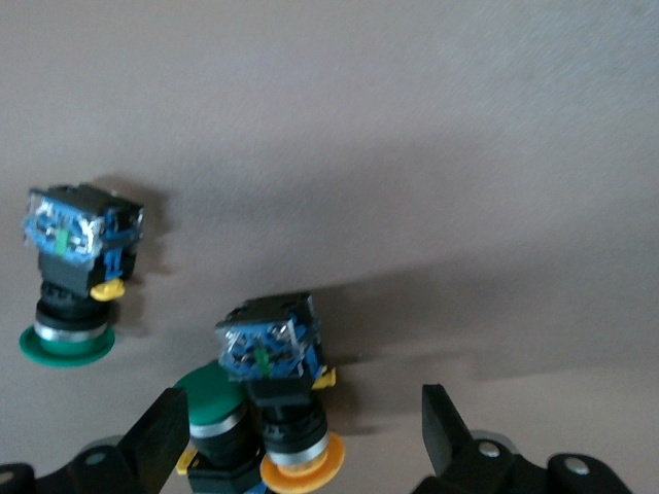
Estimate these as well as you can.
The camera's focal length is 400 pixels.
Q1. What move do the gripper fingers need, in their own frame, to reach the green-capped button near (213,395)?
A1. 4.1 cm to the left, 0.6 cm down, 0.9 cm forward.

